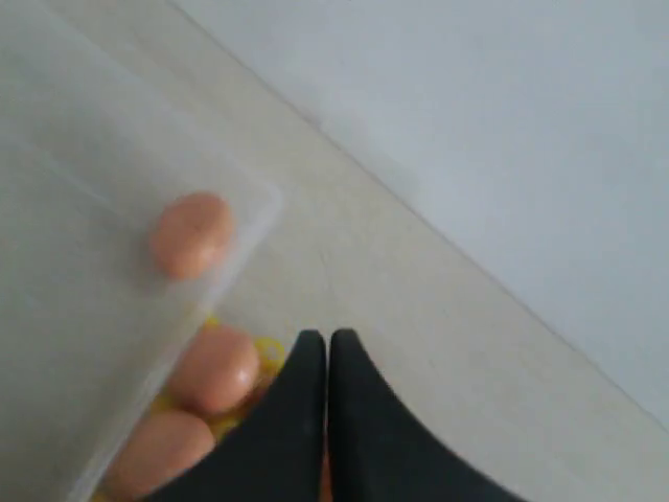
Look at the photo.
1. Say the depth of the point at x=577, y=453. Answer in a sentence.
It's 45.4 cm away.
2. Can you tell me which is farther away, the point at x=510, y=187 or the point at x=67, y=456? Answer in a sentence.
The more distant is the point at x=510, y=187.
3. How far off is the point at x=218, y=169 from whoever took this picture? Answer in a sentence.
The point at x=218, y=169 sits about 36.6 cm away.
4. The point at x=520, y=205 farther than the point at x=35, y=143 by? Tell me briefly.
By about 11.5 cm.
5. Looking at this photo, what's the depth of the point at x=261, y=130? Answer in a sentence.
The camera is 40.4 cm from the point at x=261, y=130.
